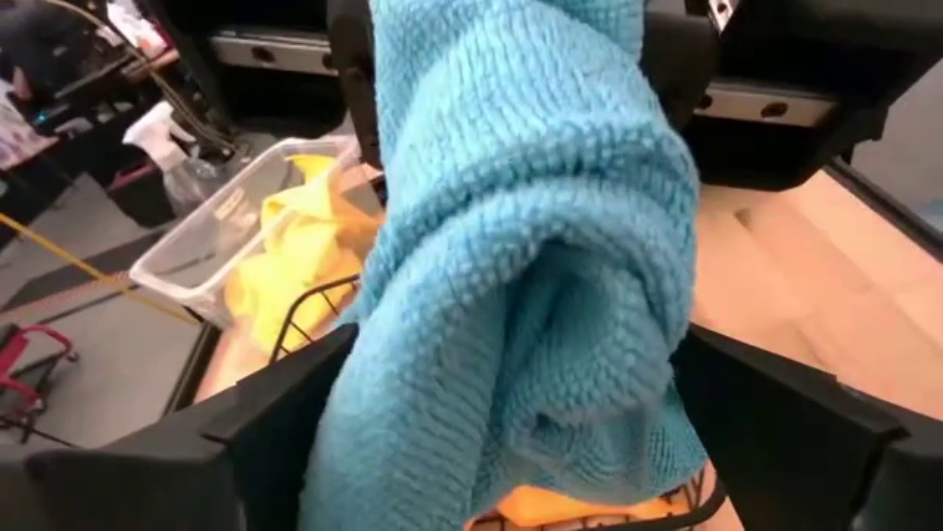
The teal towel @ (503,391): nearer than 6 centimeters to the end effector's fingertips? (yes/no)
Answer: yes
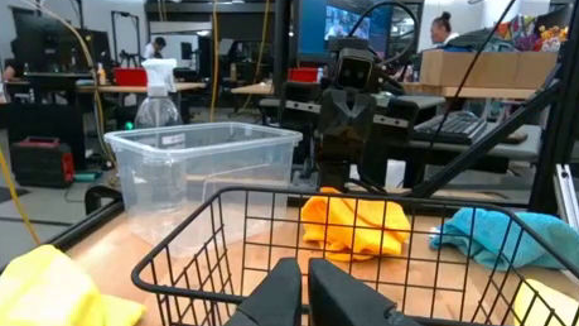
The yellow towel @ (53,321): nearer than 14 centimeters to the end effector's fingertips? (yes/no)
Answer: no
